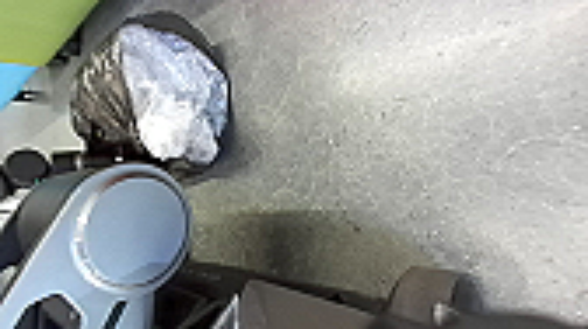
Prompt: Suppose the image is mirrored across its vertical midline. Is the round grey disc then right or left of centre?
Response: Right

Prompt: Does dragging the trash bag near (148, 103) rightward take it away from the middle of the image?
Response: No

